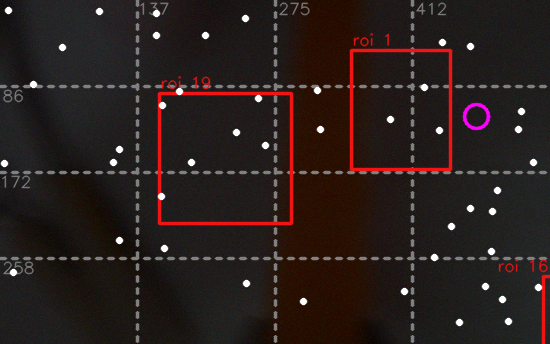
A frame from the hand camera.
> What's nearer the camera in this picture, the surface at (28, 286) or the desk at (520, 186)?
the desk at (520, 186)
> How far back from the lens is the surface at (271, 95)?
11.7 centimetres
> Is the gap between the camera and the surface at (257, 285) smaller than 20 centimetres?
yes
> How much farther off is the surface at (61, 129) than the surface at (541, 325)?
12.6 centimetres
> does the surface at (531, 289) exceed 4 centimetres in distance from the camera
yes
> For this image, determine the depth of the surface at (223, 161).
13.6 centimetres
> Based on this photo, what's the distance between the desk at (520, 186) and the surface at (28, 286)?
35.1 centimetres
